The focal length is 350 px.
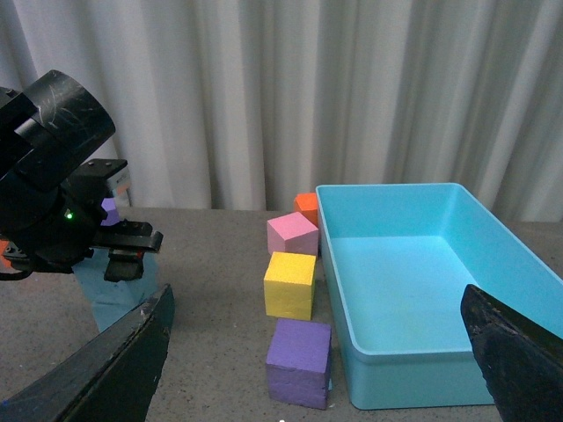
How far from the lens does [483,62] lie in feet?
1.82

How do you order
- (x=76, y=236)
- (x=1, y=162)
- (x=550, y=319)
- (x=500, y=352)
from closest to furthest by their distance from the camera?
(x=500, y=352) → (x=1, y=162) → (x=76, y=236) → (x=550, y=319)

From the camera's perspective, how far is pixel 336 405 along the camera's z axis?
1.162 feet

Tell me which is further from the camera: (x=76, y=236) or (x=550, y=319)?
(x=550, y=319)

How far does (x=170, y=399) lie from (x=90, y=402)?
347 mm

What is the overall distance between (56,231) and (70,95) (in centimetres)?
11.1

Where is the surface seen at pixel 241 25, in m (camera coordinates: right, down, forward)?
(-0.063, -0.294, 0.538)

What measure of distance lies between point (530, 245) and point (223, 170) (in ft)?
1.88

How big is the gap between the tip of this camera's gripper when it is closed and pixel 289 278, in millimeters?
332

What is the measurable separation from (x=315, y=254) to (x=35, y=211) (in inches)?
14.73

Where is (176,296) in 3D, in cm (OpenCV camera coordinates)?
(-14.9, 11.5, 49.2)

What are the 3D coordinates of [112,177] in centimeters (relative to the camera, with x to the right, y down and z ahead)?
(-15.6, -3.5, 32.0)

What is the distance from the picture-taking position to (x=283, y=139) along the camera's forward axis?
26.94 inches

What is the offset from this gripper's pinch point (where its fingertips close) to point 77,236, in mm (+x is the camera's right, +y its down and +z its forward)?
(-183, -5, 199)

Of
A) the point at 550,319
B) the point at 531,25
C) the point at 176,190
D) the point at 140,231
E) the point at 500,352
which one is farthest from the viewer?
the point at 176,190

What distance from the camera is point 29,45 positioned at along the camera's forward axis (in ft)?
1.76

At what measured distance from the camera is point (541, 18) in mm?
510

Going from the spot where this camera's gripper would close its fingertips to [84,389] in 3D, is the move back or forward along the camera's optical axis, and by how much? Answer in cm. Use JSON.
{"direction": "back", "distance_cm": 3.8}

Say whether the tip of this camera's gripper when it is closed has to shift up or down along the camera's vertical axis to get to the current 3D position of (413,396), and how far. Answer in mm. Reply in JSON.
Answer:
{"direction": "down", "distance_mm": 151}

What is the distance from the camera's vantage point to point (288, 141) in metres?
0.68

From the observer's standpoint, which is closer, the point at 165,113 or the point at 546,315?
the point at 546,315

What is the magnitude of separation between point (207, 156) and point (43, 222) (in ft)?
1.39

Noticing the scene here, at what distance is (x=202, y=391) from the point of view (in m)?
0.37

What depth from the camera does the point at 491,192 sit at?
65.5 centimetres

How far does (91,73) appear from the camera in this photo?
0.58 meters

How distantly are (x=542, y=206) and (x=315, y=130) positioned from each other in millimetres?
460

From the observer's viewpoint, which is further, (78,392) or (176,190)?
(176,190)
